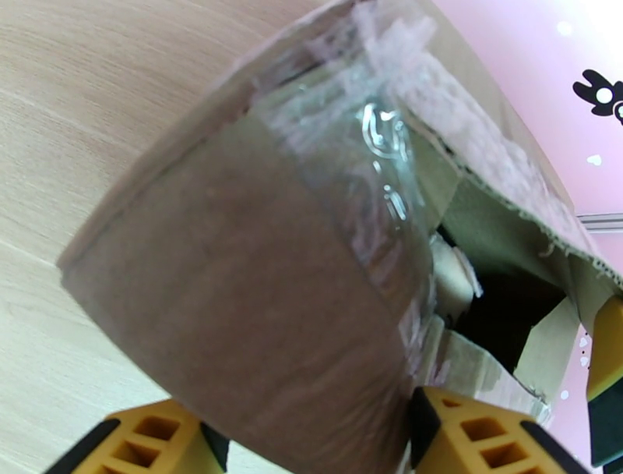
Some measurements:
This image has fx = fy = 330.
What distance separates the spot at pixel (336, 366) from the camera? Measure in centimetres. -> 7.3
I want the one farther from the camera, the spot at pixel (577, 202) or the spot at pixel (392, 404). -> spot at pixel (577, 202)
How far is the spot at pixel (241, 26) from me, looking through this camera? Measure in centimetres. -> 21.6
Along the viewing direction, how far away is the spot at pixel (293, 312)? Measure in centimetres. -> 6.9
